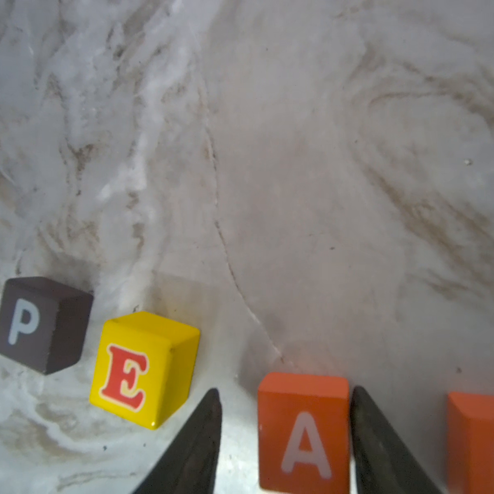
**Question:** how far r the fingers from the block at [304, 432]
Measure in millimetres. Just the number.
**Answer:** 11

